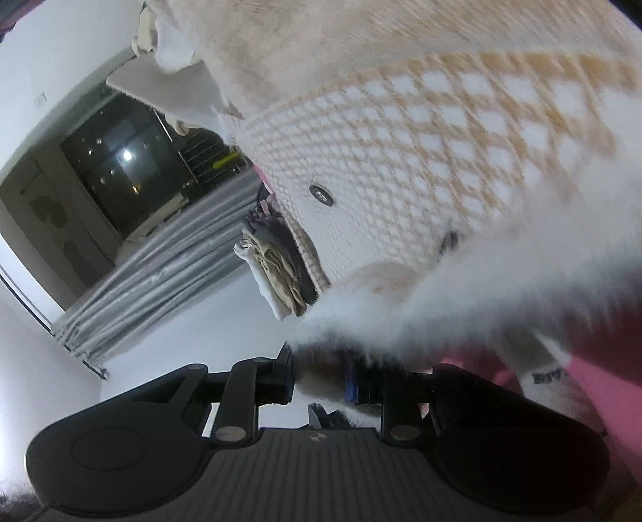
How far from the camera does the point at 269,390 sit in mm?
88

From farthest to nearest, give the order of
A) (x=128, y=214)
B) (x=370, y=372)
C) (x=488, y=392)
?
(x=128, y=214) > (x=370, y=372) > (x=488, y=392)

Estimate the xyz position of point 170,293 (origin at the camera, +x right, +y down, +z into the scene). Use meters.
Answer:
(-1.031, 0.121, 1.838)

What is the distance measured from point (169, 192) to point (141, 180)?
1.279ft

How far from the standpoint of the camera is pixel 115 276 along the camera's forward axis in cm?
158.9

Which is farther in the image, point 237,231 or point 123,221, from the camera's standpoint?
point 123,221

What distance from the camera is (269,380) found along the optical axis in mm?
90

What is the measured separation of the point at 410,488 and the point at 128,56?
7.209 ft

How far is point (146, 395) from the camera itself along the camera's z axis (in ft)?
0.22

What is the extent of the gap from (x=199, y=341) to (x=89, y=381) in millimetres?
1259

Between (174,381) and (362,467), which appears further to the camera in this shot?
(174,381)

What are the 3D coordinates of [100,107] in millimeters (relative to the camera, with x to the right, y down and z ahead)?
(-2437, -1854, 2180)

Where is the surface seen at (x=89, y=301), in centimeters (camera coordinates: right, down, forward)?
(-158.1, 17.6, 156.3)

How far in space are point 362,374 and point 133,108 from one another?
364.2 centimetres

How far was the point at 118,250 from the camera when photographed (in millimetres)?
2719

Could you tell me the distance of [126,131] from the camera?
2517 millimetres

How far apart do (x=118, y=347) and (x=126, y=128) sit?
237.9 cm

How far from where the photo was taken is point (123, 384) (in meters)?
1.85

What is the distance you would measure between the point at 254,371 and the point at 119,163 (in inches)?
145.99

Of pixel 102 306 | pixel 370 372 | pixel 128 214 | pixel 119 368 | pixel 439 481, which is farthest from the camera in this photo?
pixel 128 214

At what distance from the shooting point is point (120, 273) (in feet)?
5.24

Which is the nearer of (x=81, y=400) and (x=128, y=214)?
(x=81, y=400)

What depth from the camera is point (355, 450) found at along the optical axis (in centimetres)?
5.4
